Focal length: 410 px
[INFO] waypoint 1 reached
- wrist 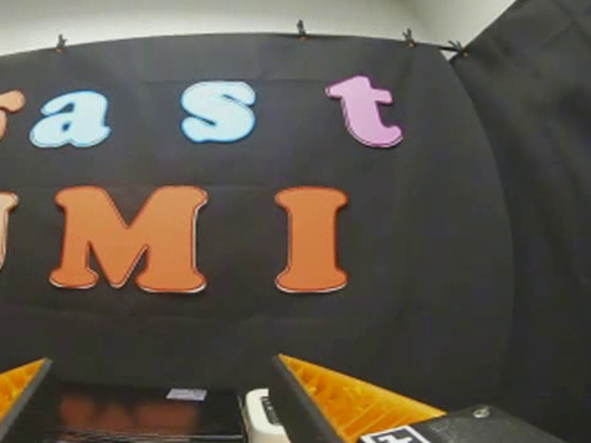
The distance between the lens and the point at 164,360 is 0.824m.
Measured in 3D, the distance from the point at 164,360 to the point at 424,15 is 2.437m.
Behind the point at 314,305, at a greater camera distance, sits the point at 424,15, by 1.182m.
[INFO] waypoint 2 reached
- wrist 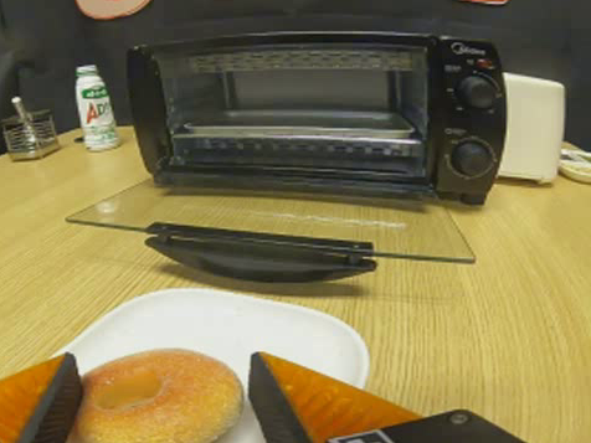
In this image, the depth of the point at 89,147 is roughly 0.655m.
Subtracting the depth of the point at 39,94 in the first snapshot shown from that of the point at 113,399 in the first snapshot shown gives -0.393m.
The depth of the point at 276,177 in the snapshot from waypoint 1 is 0.947m.
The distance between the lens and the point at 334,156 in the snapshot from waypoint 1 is 0.985m.
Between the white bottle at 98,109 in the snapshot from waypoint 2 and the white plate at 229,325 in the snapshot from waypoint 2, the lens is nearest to the white plate.
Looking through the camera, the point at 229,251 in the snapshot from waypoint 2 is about 0.250m away.
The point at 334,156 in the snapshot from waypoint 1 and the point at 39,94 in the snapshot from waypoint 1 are 0.816m apart.
